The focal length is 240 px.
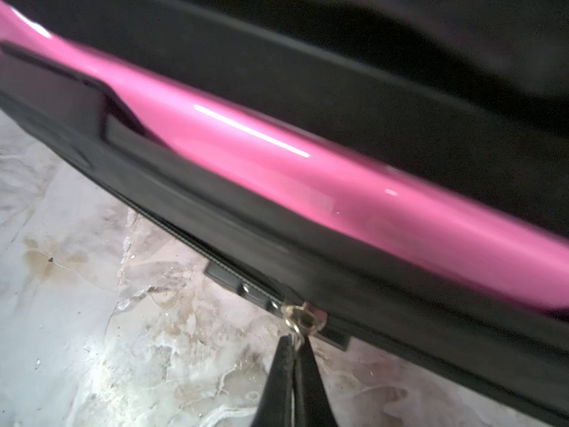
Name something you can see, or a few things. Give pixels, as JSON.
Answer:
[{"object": "black zipper band", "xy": [192, 225]}]

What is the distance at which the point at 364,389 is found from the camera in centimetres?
16.8

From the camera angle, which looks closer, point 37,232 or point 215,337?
point 215,337

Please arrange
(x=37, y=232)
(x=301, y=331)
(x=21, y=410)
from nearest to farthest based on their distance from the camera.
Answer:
(x=301, y=331) < (x=21, y=410) < (x=37, y=232)

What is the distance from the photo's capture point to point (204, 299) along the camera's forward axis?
192mm

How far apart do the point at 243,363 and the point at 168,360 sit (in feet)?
0.173

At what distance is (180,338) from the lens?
7.03 inches

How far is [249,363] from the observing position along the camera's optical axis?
17.2 centimetres

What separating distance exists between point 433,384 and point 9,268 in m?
0.335

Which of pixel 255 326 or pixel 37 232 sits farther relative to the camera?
pixel 37 232

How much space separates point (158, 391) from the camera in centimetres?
16.3

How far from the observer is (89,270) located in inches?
7.81

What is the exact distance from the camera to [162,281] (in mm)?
197

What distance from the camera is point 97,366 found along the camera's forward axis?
16.9 centimetres

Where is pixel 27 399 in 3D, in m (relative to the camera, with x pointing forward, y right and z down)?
(0.159, -0.164, 0.110)

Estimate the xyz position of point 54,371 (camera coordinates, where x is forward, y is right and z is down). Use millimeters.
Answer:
(166, -153, 99)

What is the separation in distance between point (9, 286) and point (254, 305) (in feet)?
0.612

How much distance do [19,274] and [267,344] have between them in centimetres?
20.1
